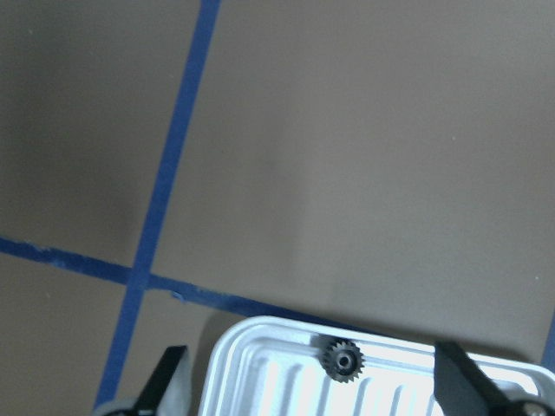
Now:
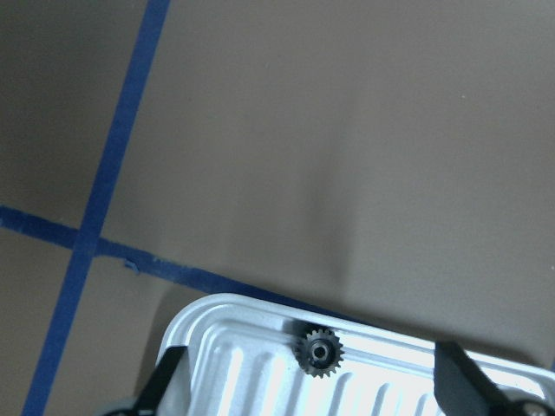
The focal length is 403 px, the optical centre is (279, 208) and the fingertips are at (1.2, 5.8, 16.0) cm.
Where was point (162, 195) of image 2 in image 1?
[202, 234]
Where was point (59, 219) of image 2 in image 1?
[114, 260]
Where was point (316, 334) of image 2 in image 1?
[340, 346]
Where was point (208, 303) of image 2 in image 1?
[247, 325]
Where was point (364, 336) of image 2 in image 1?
[381, 345]
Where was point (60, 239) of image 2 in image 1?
[115, 277]
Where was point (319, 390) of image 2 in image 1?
[344, 393]
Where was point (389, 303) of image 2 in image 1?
[400, 315]
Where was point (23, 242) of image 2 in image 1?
[84, 281]
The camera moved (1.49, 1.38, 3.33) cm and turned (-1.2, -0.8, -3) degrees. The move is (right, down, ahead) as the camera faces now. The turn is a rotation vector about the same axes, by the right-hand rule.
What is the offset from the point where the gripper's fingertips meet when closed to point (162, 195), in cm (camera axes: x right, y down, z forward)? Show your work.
In image 1: (202, 234)
Lens distortion: small
Corrected for the turn = (202, 234) rotated by (1.2, 0.8, 3) degrees = (207, 222)
Disparity in x = 207 - 162 = 45 px
Pixels from centre = 207 - 279 = -72 px
Depth = (focal length * move right - pixels from centre * move ahead) / disparity = (403 * 1.49 - (-72) * 3.33) / 45 = (600.47 - (-239.76)) / 45 = 840.23 / 45 = 18.7 cm
Right of the camera = (x - centre x) * depth / focal length = (162 - 279) * 18.7 / 403 = -5.4 cm
Down from the camera = (y - centre y) * depth / focal length = (195 - 208) * 18.7 / 403 = -0.6 cm
From the fingertips = (right, down, depth) - fingertips = (-5.4, -0.6, 18.7) - (1.2, 5.8, 16.0) = (-6.6, -6.4, 2.7) cm
Between the fingers? no
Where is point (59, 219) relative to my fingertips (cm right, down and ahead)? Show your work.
In image 1: (114, 260)
Lens distortion: small
Corrected for the turn = (114, 260) rotated by (1.2, 0.8, 3) degrees = (119, 243)
Disparity in x = 119 - 59 = 60 px
Pixels from centre = 119 - 279 = -160 px
Depth = (focal length * move right - pixels from centre * move ahead) / disparity = (403 * 1.49 - (-160) * 3.33) / 60 = (600.47 - (-532.8)) / 60 = 1133.27 / 60 = 18.9 cm
Right of the camera = (x - centre x) * depth / focal length = (59 - 279) * 18.9 / 403 = -10.3 cm
Down from the camera = (y - centre y) * depth / focal length = (219 - 208) * 18.9 / 403 = 0.5 cm
From the fingertips = (right, down, depth) - fingertips = (-10.3, 0.5, 18.9) - (1.2, 5.8, 16.0) = (-11.5, -5.3, 2.9) cm
Between the fingers? no
